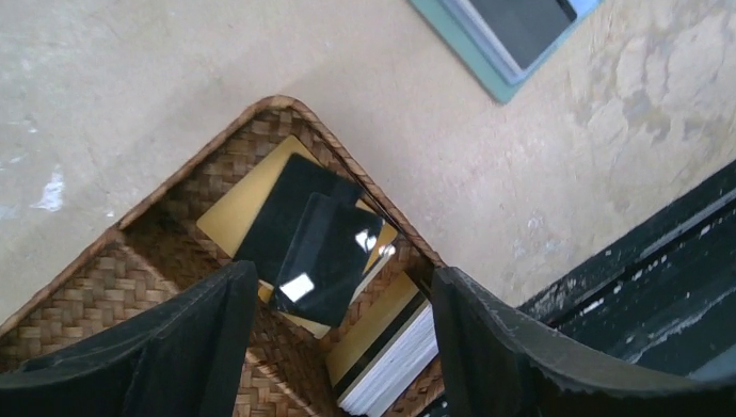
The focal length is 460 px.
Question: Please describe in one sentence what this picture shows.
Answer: A black two-fingered gripper is positioned over a woven, divided basket holding several flat yellowish, black and white items, on a pale surface.

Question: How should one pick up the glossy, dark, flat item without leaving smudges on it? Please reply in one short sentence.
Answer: Grip it gently by its edges and avoid touching the shiny face.

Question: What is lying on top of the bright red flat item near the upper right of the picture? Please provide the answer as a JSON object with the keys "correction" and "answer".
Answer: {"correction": "The flat item near the upper right is pale blue-green, not bright red.", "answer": "A dark rectangular panel with a light border appears on it."}

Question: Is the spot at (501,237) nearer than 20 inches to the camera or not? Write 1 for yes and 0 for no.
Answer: 1

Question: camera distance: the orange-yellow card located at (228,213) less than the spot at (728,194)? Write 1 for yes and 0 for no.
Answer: 1

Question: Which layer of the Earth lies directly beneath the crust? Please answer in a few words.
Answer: The mantle.

